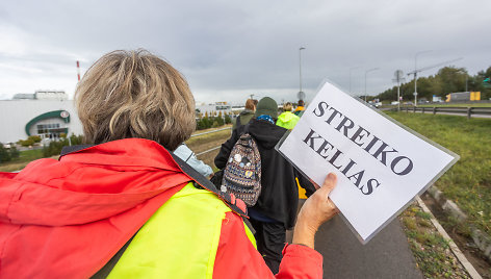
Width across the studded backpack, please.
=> around 0.24 m
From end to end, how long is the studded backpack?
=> around 0.46 m
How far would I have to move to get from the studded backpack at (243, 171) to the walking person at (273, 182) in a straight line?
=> around 0.26 m
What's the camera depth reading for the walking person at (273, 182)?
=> around 1.99 m
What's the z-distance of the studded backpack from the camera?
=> around 1.85 m
